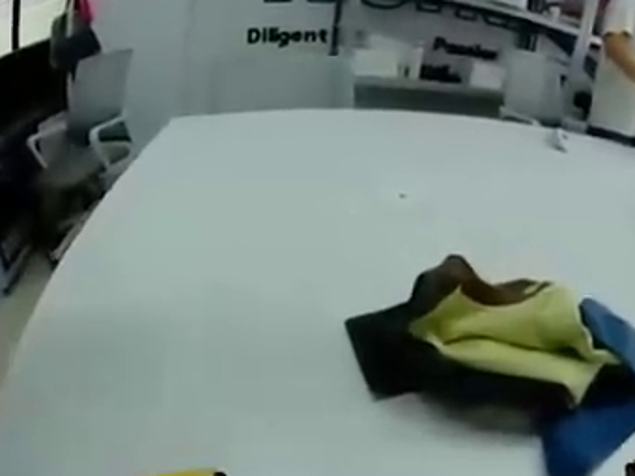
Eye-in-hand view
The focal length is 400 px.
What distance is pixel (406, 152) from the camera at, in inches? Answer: About 30.1 inches.
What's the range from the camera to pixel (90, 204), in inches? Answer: Close to 74.2 inches.
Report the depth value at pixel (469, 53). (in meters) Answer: Approximately 2.601 meters.
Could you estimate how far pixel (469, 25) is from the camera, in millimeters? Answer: The depth is 2487 millimeters.
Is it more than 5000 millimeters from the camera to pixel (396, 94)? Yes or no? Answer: no
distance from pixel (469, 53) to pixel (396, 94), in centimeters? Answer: Roughly 89.6 centimeters in a straight line.
